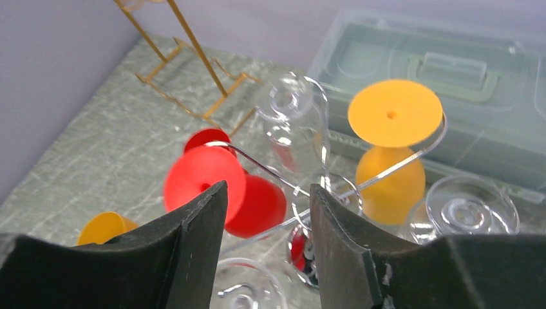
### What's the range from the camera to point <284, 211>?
Estimated at 37.5 centimetres.

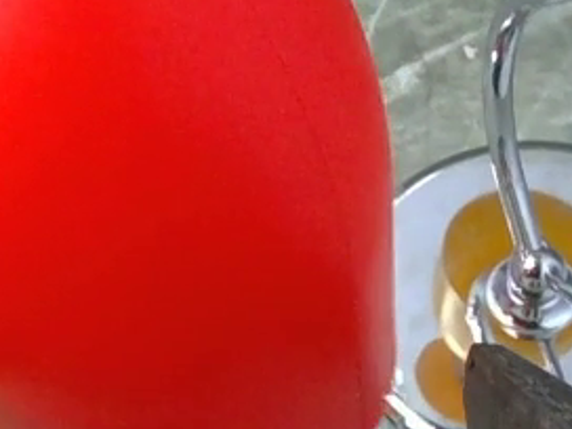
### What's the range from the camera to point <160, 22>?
Estimated at 10.0 centimetres.

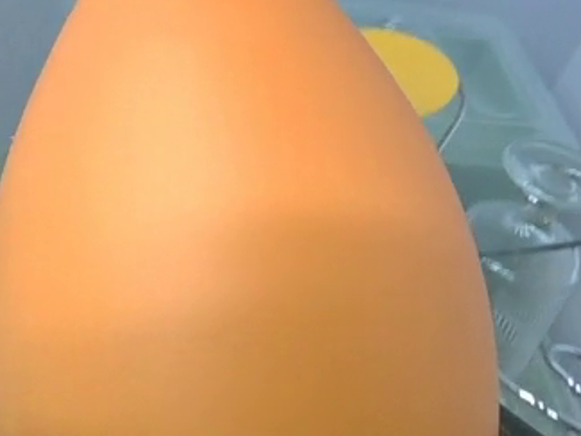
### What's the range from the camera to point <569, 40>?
Estimated at 80.5 centimetres.

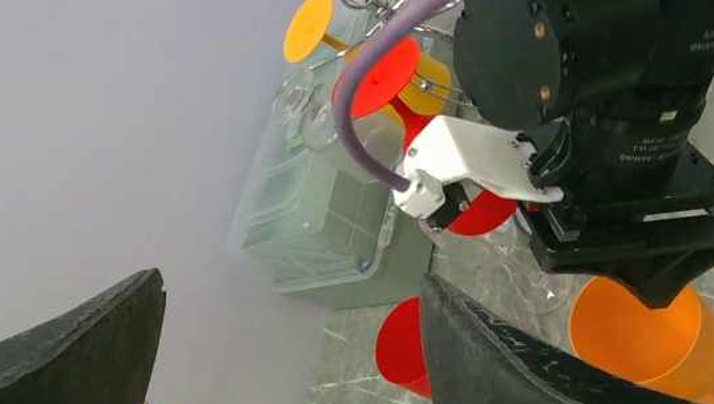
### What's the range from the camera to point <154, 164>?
Estimated at 75.4 centimetres.

